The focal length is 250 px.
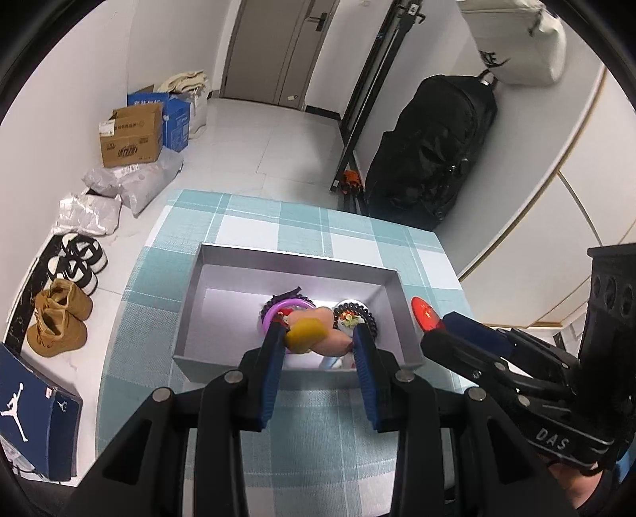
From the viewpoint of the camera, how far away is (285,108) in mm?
1989

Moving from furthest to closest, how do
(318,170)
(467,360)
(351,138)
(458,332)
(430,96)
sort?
(318,170) → (351,138) → (430,96) → (458,332) → (467,360)

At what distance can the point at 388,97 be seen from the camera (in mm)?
932

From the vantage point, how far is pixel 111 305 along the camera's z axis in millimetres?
533

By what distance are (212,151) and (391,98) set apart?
0.982m

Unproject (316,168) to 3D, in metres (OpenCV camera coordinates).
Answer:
(-0.005, -0.588, 1.321)

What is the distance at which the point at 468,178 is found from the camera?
0.475 metres

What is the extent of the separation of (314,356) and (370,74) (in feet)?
6.730

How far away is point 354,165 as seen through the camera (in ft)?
4.260

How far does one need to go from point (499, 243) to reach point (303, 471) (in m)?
0.531

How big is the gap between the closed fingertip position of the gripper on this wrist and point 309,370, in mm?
30

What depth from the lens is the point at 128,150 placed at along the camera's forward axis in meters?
0.669

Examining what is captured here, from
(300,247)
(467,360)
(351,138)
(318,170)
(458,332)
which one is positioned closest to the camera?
(467,360)

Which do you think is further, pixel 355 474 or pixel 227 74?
pixel 227 74

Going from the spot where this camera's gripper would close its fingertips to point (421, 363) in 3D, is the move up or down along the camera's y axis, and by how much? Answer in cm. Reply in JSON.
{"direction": "down", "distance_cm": 3.7}

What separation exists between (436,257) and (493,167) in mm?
278

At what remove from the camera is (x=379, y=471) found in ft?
0.508

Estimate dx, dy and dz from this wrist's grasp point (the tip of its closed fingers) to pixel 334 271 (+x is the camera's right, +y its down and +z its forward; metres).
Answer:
(0.016, -0.034, 0.091)

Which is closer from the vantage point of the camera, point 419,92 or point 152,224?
point 419,92

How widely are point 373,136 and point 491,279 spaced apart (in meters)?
0.933

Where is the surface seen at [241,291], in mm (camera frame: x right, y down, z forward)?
(-74, 20, 231)

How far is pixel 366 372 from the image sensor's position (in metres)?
0.085

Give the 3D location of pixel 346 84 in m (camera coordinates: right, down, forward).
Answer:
(0.276, -1.765, 1.810)

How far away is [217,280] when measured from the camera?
0.706 ft

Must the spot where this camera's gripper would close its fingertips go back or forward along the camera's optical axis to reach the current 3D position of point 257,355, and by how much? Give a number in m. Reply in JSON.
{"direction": "back", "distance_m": 0.039}

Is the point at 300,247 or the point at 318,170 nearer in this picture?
the point at 300,247

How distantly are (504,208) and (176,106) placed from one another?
134.7 centimetres
